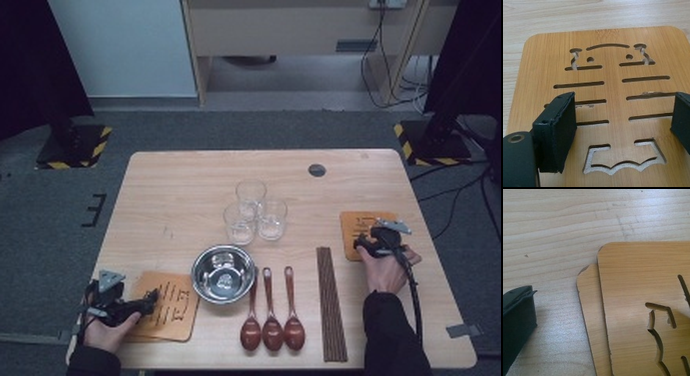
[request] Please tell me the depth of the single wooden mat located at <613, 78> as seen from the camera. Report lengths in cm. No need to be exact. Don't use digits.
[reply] Thirteen centimetres
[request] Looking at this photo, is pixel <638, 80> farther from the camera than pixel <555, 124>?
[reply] Yes
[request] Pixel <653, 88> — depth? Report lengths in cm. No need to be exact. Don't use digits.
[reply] Twelve centimetres
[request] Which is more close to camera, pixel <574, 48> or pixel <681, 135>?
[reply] Pixel <681, 135>
